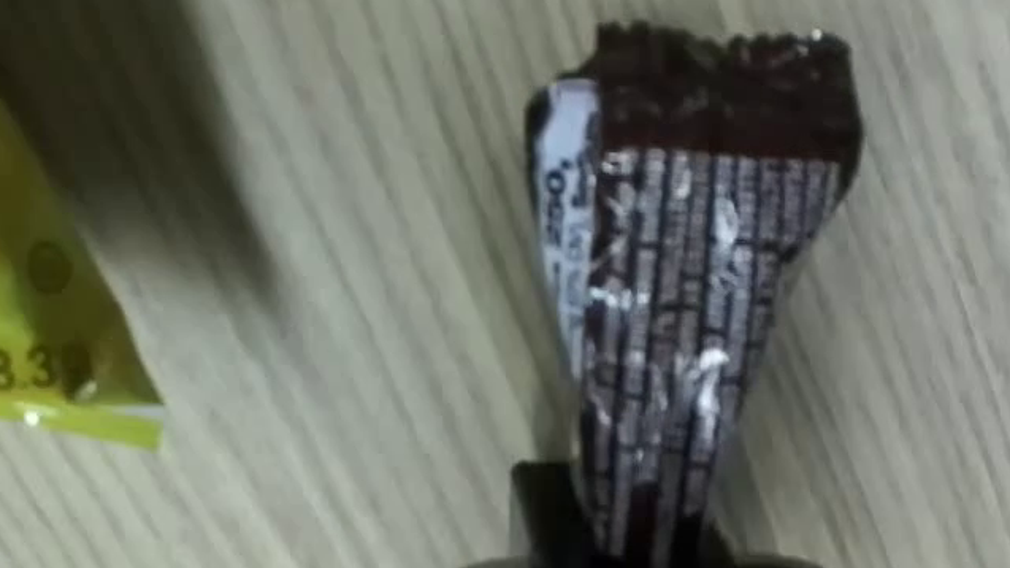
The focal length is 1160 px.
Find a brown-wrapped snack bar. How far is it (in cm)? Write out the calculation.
Location: (687, 268)
Opposite edges: (535, 211), (773, 317)
Size in the image = √((773 − 535)² + (317 − 211)²) = 261 px
Actual size ≈ 2.7 cm
Distance = focal length × actual size ÷ size in the image = 1160 × 2.7 ÷ 261 = 12.0 cm
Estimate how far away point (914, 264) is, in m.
0.165
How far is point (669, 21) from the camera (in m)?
0.157
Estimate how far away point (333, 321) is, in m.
0.181
